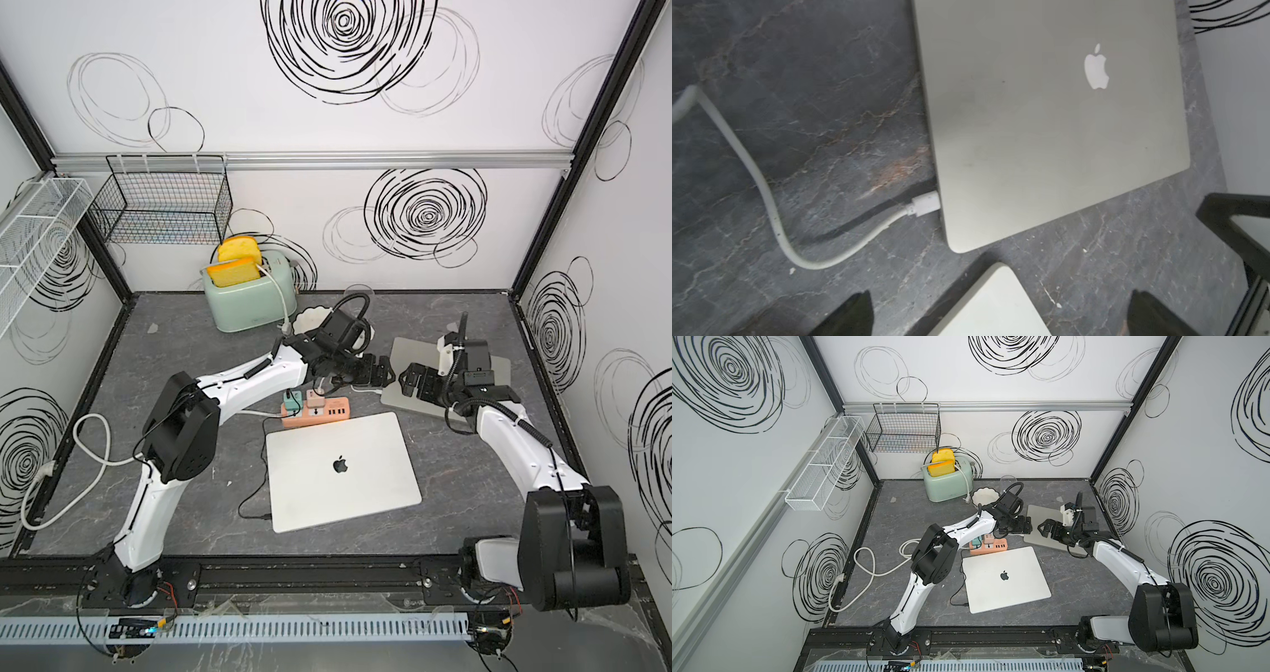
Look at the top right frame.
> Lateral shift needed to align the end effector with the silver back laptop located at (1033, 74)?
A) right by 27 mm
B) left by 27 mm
A)
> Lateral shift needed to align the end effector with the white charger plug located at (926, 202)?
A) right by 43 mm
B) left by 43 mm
B)
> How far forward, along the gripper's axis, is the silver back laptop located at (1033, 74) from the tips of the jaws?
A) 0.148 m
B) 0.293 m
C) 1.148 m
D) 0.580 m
A)
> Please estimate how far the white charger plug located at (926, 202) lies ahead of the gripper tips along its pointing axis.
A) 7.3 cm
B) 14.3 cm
A)
